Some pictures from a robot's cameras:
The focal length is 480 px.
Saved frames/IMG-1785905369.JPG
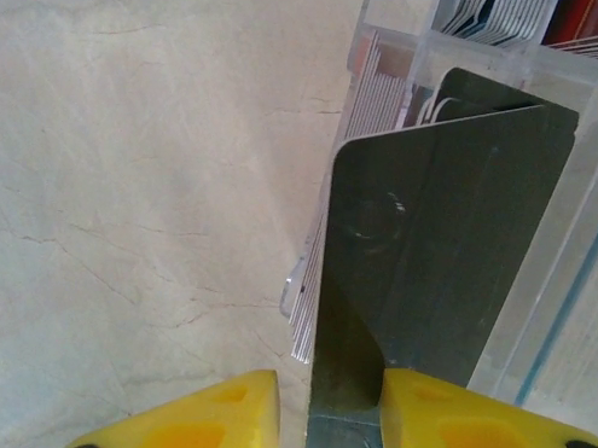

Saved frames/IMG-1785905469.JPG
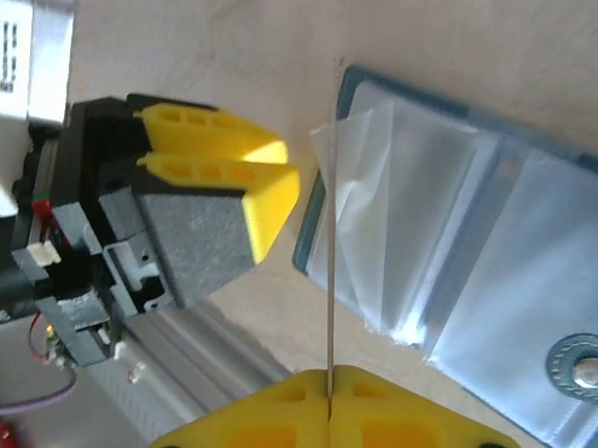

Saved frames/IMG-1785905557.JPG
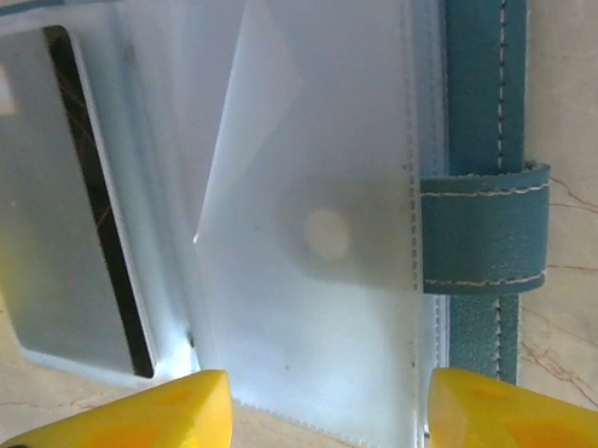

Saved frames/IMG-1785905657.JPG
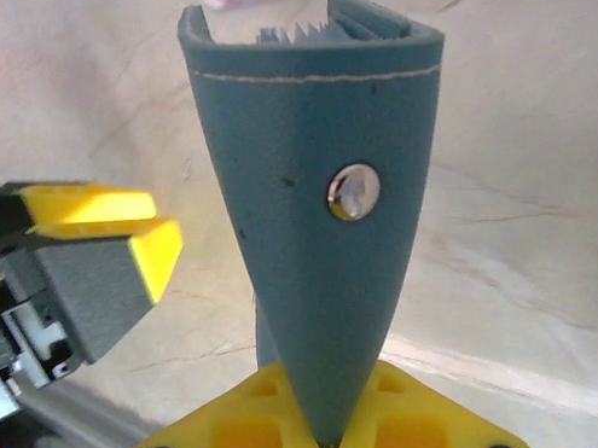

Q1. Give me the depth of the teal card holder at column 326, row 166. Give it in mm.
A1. 55mm

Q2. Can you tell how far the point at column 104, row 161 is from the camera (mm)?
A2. 310mm

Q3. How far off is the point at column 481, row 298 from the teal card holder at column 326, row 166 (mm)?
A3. 146mm

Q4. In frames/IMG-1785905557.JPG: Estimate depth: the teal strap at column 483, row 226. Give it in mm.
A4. 80mm

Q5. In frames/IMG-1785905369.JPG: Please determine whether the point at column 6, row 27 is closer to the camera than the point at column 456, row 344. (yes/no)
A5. No

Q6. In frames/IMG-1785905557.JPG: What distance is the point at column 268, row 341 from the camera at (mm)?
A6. 108mm

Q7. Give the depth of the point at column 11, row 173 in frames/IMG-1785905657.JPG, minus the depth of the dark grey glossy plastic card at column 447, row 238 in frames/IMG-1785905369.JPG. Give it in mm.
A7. 294mm

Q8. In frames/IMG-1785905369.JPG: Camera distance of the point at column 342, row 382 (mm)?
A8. 89mm

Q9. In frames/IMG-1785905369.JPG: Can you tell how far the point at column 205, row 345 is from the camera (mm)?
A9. 230mm

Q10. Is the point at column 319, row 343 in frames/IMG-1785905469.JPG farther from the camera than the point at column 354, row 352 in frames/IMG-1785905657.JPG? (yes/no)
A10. Yes

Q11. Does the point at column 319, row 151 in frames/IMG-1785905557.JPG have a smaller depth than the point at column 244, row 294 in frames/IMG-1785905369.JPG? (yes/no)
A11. Yes

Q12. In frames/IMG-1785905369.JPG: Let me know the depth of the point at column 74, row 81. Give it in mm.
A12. 233mm

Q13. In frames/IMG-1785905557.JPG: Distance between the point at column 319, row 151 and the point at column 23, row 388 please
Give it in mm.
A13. 167mm

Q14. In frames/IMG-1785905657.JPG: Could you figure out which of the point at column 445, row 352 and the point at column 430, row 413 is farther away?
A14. The point at column 445, row 352

